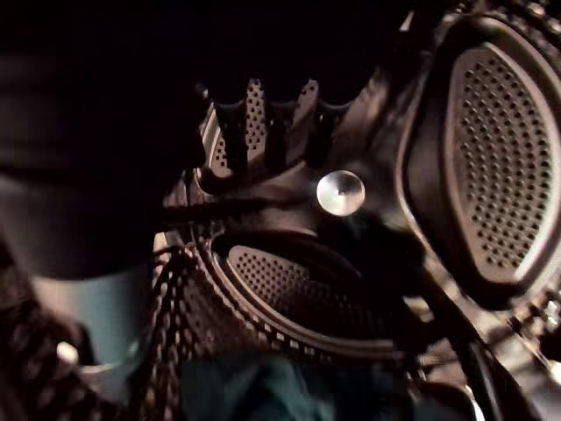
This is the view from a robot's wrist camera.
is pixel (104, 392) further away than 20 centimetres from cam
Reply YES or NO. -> NO
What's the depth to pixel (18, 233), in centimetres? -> ~6.2 centimetres
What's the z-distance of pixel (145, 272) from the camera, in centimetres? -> ~8.7 centimetres
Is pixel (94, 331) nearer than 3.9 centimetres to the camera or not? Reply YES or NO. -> NO
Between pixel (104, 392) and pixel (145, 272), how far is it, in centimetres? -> ~5.9 centimetres
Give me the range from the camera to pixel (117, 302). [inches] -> ~3.2 inches
